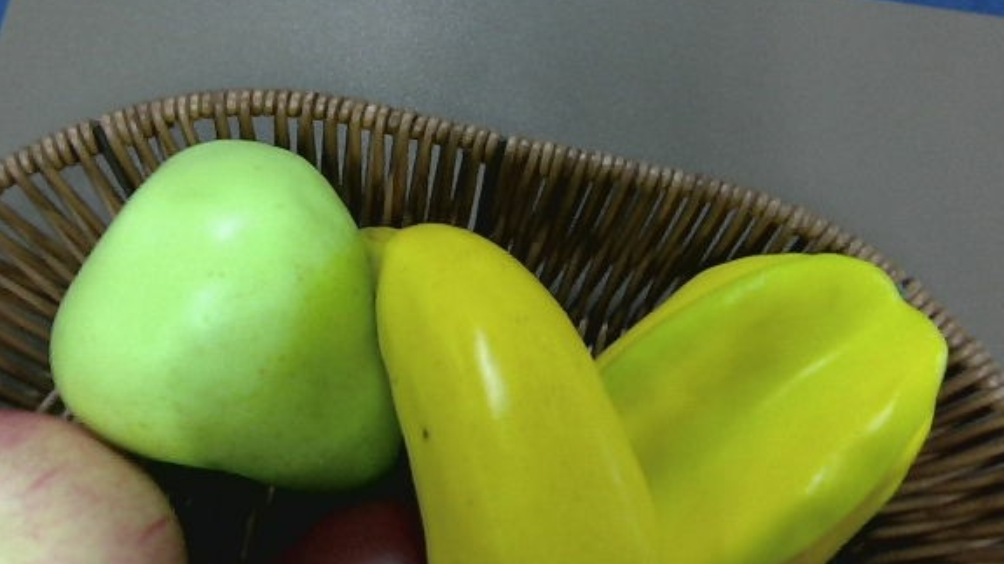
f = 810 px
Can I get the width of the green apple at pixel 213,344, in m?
0.067 meters
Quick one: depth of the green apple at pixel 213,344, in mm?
157 millimeters
